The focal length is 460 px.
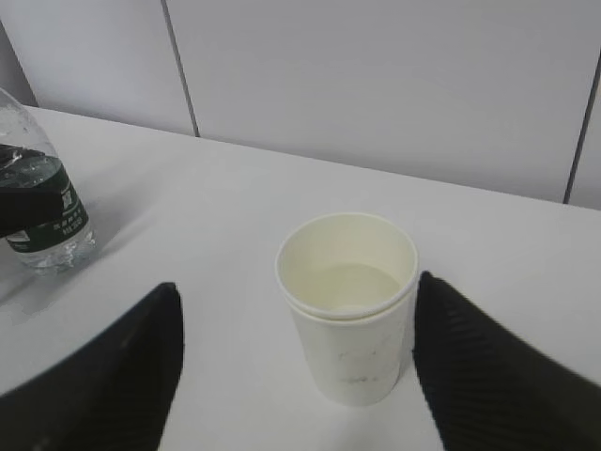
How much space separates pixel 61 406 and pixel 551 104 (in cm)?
39.0

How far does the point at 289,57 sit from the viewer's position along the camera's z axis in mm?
458

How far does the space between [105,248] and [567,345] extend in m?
0.36

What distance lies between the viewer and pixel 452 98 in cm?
39.9

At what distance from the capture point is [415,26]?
1.252ft

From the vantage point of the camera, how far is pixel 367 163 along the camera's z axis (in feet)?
1.58

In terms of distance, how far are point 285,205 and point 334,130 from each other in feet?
0.34

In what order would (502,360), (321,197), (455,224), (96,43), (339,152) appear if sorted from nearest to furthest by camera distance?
(502,360) < (455,224) < (321,197) < (339,152) < (96,43)

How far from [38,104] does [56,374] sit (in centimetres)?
81.8

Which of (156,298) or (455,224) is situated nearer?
(156,298)

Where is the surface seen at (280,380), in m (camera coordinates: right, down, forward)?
(-0.014, 0.105, 0.283)

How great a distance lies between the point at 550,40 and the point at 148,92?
45.7 cm

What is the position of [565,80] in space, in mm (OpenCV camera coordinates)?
(198, -96, 349)

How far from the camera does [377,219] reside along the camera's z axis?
0.839ft

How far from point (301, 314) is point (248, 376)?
0.297ft

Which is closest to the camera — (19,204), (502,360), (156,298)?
(502,360)

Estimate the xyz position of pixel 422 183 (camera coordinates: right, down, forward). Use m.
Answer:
(0.112, -0.023, 0.431)

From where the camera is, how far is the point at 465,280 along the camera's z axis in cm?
32.9

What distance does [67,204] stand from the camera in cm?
36.9

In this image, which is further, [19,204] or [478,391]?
[19,204]

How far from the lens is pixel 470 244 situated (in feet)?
1.17

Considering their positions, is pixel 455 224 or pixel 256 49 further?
pixel 256 49

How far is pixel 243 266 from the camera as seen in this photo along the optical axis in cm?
36.9
